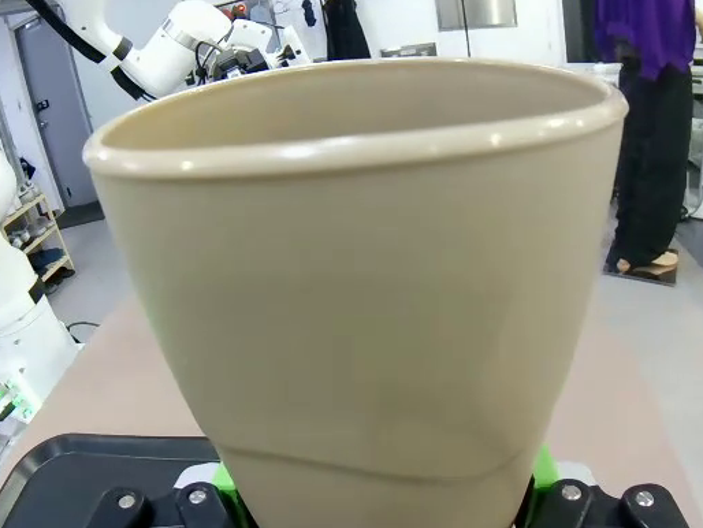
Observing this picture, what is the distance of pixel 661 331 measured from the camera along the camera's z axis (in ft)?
5.07

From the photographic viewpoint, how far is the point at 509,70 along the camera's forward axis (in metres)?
0.09

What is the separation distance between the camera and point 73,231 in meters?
3.99

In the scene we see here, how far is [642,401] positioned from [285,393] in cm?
35.9

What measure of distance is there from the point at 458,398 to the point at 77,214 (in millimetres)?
4930

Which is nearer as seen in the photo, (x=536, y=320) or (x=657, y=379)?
(x=536, y=320)

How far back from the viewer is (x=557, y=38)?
3.46 metres

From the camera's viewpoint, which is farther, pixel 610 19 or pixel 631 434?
pixel 610 19

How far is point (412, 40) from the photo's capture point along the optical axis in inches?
138.67

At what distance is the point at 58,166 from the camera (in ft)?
12.97

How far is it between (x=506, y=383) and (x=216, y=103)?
78 millimetres

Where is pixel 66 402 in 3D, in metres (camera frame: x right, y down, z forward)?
(-0.309, 0.145, 0.459)

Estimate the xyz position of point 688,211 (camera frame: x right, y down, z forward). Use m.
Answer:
(1.776, -0.299, 2.199)

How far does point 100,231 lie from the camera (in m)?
3.77

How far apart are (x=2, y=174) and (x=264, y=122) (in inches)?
27.75

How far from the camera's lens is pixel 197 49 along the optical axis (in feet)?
2.41

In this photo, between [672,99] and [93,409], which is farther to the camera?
[672,99]

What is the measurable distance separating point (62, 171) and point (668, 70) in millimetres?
4556

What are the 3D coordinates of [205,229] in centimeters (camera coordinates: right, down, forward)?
(-1.5, -0.4, 5.1)

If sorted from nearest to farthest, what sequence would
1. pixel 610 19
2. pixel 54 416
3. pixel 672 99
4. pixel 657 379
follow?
pixel 54 416, pixel 657 379, pixel 672 99, pixel 610 19

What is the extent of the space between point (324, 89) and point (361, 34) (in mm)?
3676

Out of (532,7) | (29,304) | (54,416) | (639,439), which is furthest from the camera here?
(532,7)

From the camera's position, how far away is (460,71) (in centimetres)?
9.5
